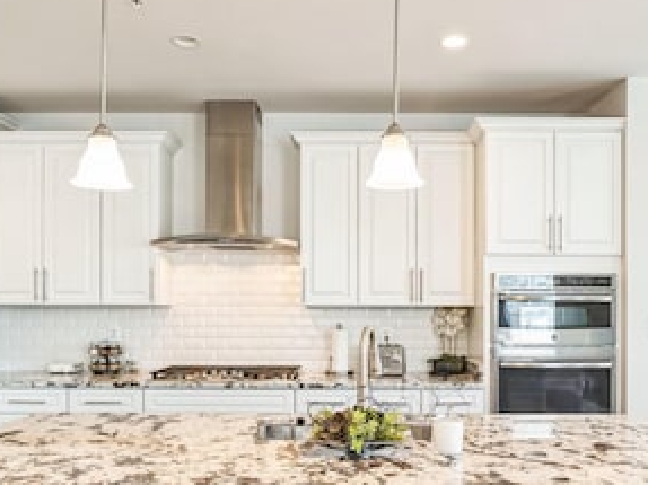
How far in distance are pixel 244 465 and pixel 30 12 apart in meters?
2.34

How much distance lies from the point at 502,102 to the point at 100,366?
3.21 meters

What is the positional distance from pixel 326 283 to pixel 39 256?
184cm

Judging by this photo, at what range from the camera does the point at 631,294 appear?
370cm

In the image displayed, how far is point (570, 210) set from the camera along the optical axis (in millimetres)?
3810

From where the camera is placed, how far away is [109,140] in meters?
2.14

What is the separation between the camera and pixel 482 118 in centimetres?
393

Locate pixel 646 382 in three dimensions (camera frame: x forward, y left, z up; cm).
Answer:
(366, -190, -83)

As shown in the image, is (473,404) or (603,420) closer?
(603,420)

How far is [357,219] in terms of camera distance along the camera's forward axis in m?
4.17

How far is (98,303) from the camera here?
4.27 m

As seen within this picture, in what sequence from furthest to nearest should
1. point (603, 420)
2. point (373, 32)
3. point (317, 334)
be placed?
point (317, 334), point (373, 32), point (603, 420)

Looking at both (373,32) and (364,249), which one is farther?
(364,249)

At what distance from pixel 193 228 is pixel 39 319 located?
3.94 ft

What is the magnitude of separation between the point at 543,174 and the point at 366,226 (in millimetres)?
1130

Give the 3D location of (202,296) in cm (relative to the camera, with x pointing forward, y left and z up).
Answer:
(455, 83, -38)

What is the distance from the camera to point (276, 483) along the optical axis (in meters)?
1.68

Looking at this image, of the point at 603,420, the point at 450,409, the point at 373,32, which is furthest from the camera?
the point at 450,409

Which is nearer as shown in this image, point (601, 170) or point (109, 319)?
point (601, 170)

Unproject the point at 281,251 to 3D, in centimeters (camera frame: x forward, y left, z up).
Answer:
(449, 28, -7)

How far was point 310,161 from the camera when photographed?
4.21m

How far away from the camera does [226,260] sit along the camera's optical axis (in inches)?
180

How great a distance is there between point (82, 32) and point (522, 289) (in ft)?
9.02
